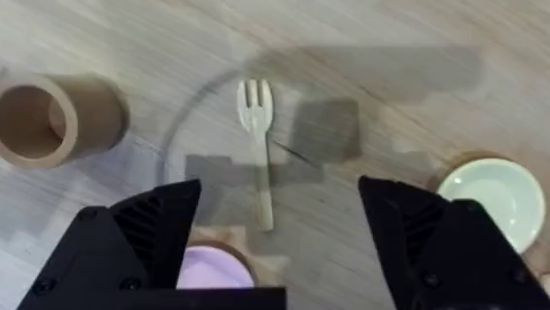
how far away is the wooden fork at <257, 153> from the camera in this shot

Roughly 26.4 centimeters

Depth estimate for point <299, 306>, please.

Roughly 28.4 centimeters

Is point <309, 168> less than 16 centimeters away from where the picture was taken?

No

